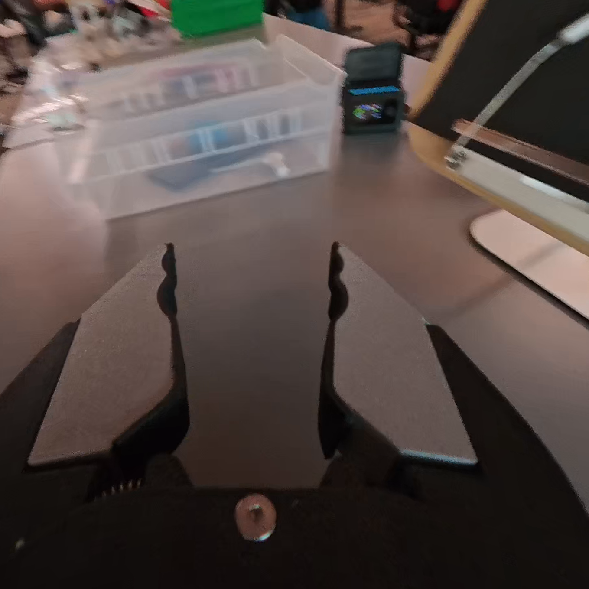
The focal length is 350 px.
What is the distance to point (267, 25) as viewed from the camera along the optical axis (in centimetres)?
101.0

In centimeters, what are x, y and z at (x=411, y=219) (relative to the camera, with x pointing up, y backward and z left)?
(7.2, -34.1, -10.6)

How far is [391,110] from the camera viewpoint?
17.47 inches

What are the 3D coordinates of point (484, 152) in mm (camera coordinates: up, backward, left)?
(90, -230, -115)

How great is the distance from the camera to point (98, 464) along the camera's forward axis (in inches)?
2.29

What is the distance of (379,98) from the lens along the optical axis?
0.433 metres

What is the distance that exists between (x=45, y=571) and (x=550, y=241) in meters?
0.363

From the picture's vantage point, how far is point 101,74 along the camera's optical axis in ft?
1.376

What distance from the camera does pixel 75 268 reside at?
314 mm

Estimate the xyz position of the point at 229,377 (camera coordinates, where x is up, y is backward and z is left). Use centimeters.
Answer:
(-5.5, -23.5, 4.7)

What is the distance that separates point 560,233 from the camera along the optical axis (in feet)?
0.642

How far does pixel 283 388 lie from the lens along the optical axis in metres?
0.229

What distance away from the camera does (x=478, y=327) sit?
0.846ft
